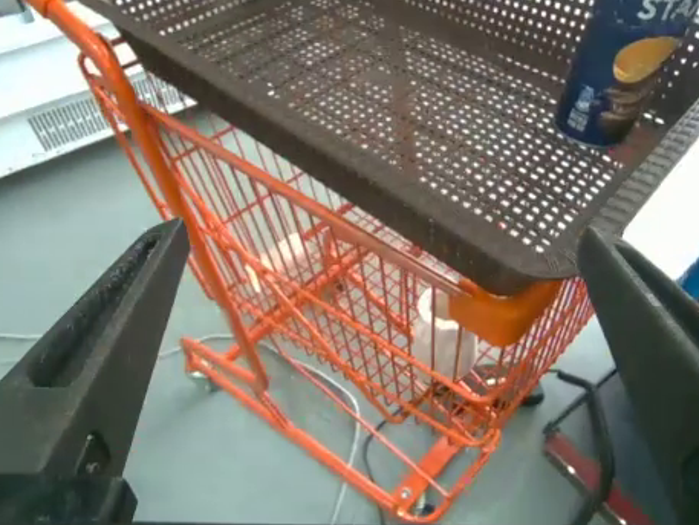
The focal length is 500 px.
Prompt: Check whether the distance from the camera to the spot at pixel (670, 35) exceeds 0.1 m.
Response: yes

